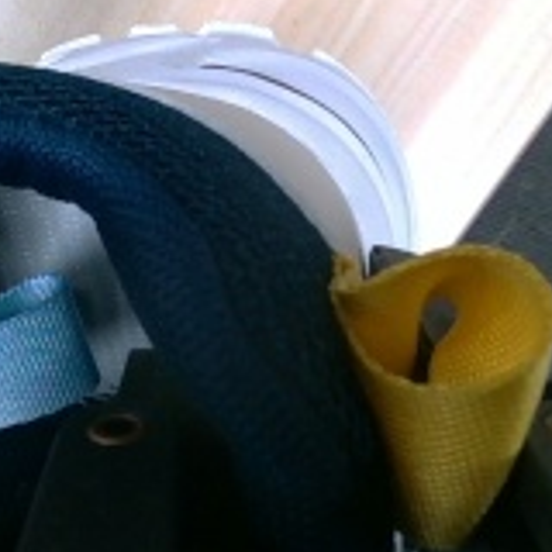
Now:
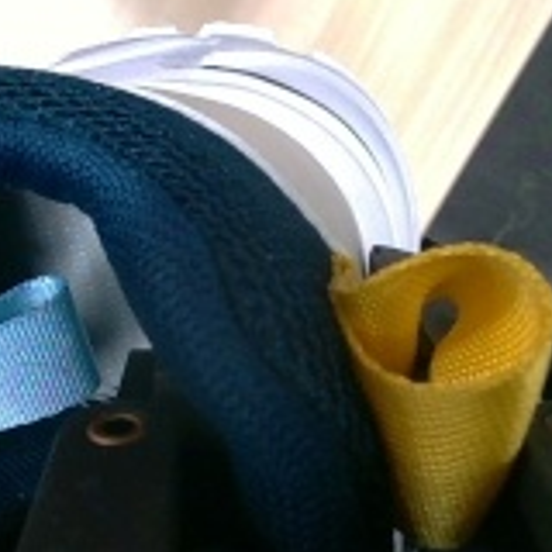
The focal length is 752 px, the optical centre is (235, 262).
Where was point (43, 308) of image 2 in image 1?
moved
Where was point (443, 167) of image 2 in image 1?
[441, 229]
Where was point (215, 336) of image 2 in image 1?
moved
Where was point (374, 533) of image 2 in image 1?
on the gripper
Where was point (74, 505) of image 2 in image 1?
on the gripper
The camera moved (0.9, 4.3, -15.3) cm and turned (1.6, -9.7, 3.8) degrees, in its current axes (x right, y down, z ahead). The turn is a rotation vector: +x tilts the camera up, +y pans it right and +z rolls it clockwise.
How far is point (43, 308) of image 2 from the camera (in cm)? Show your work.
In image 1: it moved, so can't triangulate
Estimated depth ≈ 9.1 cm
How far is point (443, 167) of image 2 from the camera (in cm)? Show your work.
In image 1: (441, 229)
Lens distortion: small
Without the rotation = (441, 229) rotated by (-1.6, 9.7, -3.8) degrees = (583, 230)
Shift in x = 583 - 443 = 140 px
Pixels from centre = 583 - 235 = 348 px
Depth = (focal length * move right - pixels from centre * move ahead) / shift = (752 * 0.9 - 348 * (-15.3)) / 140 = (676.8 - (-5324.4)) / 140 = 6001.2 / 140 = 42.9 cm
